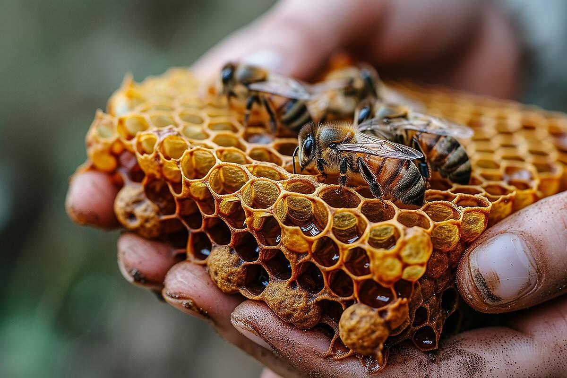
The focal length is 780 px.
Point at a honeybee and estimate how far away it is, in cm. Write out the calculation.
Location: (362, 159)
Endpoints: (299, 135), (424, 184)
Apparent size = √((424 - 299)² + (184 - 135)²) = 134 px
Real size ≈ 1.4 cm
Depth = focal length · real size / apparent size = 780 · 1.4 / 134 = 8.1 cm
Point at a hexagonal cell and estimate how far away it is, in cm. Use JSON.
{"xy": [302, 213], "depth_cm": 8.3}
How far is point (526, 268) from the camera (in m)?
0.08
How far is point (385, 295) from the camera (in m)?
0.08
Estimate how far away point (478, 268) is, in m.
0.08
